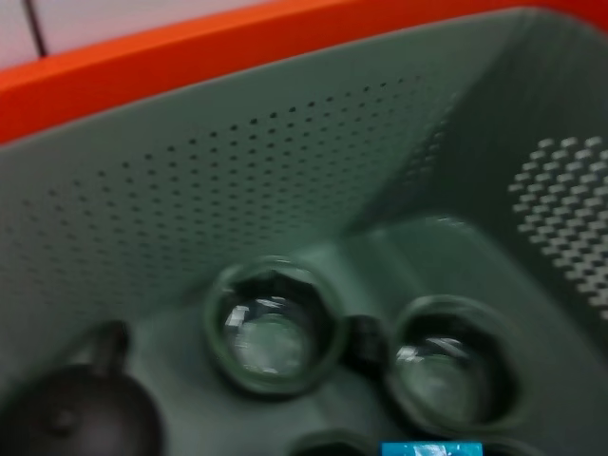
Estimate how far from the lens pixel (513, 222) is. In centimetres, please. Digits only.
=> 37.8
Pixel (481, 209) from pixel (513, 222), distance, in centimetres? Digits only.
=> 2.2
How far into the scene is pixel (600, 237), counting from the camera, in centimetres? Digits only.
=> 33.0
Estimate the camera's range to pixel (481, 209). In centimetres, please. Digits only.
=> 38.9
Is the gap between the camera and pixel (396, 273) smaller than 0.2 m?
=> No.
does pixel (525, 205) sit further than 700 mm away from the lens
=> No.
